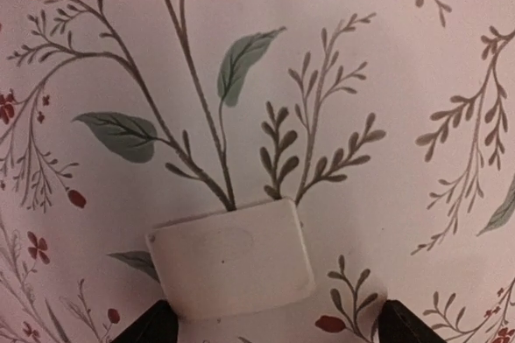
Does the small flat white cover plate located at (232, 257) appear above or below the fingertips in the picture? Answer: Above
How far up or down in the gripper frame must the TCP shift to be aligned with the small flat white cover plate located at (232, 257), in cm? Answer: Up 2.2 cm
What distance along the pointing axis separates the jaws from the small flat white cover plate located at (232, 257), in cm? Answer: 0.8 cm
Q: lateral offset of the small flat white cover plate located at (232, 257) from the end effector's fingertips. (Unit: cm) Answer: Left 1.5 cm
